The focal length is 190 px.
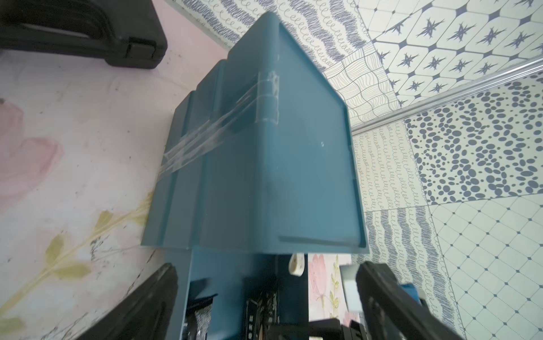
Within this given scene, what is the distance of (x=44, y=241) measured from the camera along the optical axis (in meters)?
0.193

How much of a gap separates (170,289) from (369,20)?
1.919 feet

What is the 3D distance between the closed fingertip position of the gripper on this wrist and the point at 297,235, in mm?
48

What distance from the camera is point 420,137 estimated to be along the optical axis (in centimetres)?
71.2

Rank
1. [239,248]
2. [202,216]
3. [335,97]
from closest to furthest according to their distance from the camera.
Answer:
[239,248] < [202,216] < [335,97]

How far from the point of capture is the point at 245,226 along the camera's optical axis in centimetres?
12.0

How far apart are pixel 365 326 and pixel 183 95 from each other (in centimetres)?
37.8

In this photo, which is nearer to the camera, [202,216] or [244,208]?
[244,208]

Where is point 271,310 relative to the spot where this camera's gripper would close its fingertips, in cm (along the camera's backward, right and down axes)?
(-22.6, 0.7, 17.8)

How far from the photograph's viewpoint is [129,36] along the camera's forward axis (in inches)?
9.45

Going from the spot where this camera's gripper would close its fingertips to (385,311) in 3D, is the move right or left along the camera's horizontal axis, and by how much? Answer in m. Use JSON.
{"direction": "right", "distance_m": 0.047}

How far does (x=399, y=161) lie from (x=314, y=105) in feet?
2.313

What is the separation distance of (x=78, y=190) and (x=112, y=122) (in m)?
0.091

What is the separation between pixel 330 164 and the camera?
0.689 feet

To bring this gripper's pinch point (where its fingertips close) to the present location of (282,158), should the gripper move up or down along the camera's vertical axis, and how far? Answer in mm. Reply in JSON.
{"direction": "up", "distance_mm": 55}

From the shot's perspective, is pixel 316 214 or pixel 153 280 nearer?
pixel 153 280

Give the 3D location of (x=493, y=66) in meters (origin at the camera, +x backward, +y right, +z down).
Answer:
(-0.575, 0.685, -0.279)

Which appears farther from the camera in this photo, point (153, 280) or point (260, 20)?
point (260, 20)

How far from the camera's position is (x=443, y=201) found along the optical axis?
62.6cm

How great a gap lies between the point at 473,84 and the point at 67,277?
3.425ft

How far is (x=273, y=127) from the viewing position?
0.140 meters

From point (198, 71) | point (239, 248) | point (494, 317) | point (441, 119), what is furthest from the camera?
point (441, 119)

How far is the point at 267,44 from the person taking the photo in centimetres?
16.4

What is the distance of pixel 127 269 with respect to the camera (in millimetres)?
235

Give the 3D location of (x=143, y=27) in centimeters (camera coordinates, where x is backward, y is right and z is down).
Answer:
(-25.5, -16.6, -17.3)

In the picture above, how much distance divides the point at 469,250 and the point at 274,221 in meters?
0.762

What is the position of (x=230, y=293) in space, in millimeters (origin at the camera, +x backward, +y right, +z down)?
(-297, -58, 187)
